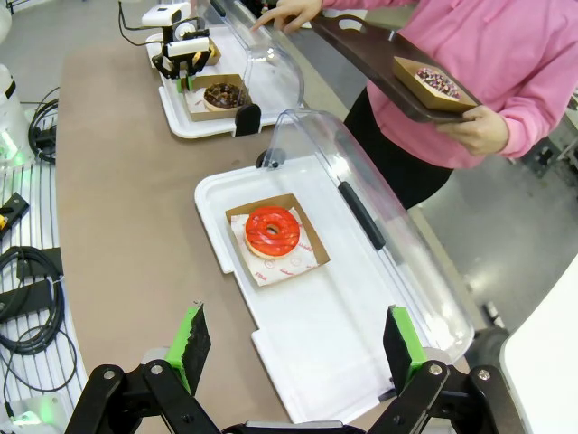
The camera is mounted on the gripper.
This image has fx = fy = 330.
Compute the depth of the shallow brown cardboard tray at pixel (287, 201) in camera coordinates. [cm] Approx. 57.3 cm.
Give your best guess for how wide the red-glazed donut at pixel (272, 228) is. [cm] Approx. 8.8 cm.
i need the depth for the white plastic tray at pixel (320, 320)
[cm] Approx. 49.4 cm.
